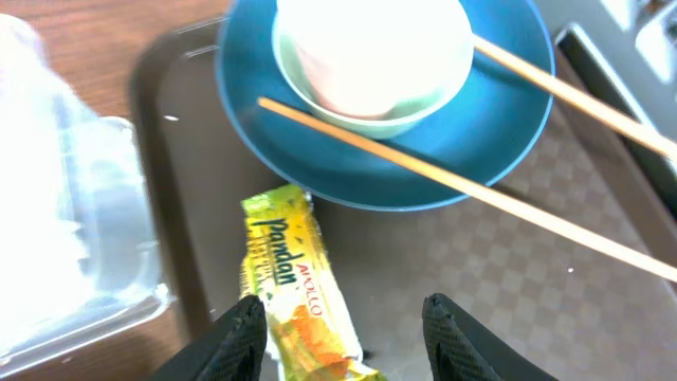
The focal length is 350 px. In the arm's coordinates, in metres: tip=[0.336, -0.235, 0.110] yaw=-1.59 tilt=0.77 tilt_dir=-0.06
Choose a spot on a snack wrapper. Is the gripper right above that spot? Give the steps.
Snack wrapper: at (313, 347)
Going straight down, the gripper lands at: (331, 308)
Offset right in the image ≈ -0.010 m
Offset up in the image ≈ -0.021 m
Image right, in the arm's axes = (cos(yaw), sin(yaw)) = (cos(-1.59), sin(-1.59)) = (-0.019, -1.000)
Image up, in the arm's axes = (-sin(yaw), cos(yaw)) = (1.000, -0.019)
Move = offset right * image right + offset up * image up = -0.010 * (-0.019, -1.000) + (-0.021) * (1.000, -0.019) = (-0.021, 0.010) m
Goal = tip + move = (0.336, -0.235) + (-0.021, 0.010) = (0.315, -0.225) m
Length of the move = sqrt((-0.021)^2 + 0.010^2) = 0.023 m
Lined up (within 0.02 m)? 0.023 >= 0.02, so no
